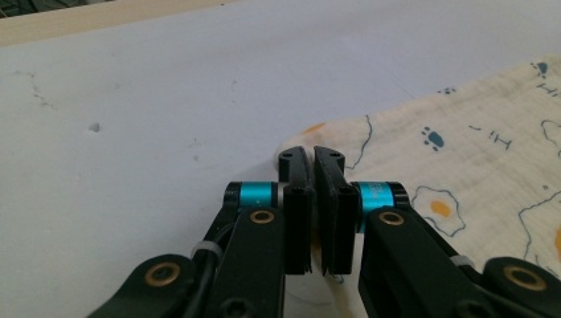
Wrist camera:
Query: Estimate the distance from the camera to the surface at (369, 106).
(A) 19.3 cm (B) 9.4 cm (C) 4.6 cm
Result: (A) 19.3 cm
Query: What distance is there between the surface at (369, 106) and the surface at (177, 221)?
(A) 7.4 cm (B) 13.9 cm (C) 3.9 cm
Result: (B) 13.9 cm
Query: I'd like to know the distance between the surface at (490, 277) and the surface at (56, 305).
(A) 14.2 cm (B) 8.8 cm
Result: (A) 14.2 cm
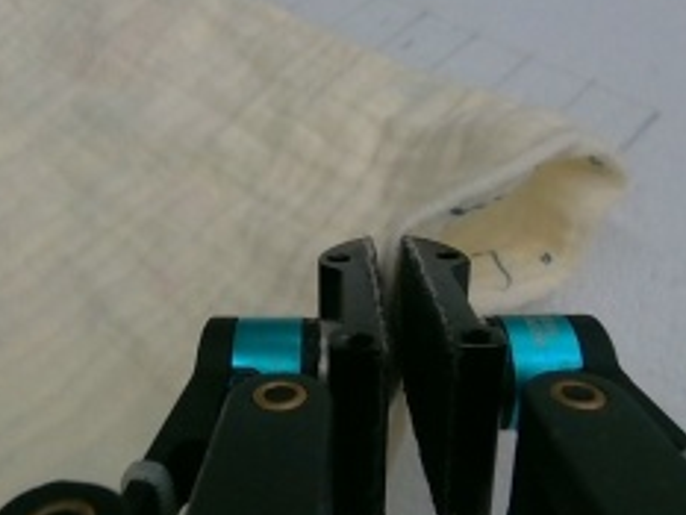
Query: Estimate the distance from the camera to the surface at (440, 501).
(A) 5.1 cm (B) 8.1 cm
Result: (B) 8.1 cm
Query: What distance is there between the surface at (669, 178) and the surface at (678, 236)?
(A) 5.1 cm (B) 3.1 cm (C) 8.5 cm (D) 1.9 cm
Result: (D) 1.9 cm
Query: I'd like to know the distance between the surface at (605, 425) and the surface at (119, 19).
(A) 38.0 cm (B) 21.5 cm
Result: (B) 21.5 cm
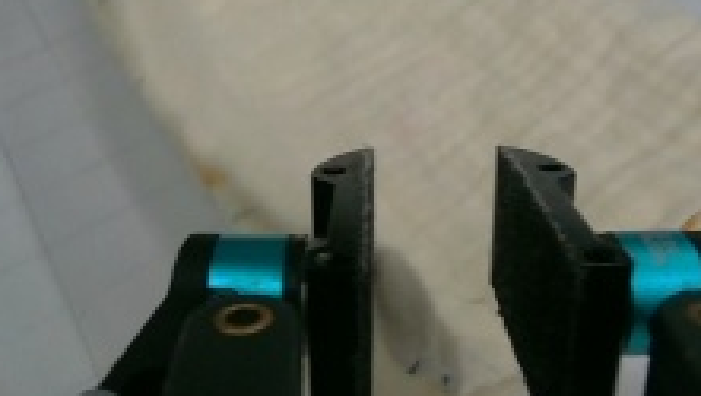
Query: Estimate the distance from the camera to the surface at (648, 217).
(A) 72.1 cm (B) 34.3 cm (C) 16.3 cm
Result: (C) 16.3 cm
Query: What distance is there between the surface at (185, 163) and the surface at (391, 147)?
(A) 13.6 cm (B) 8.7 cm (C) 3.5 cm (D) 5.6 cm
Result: (D) 5.6 cm
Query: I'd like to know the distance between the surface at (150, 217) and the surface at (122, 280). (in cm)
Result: 1.9 cm
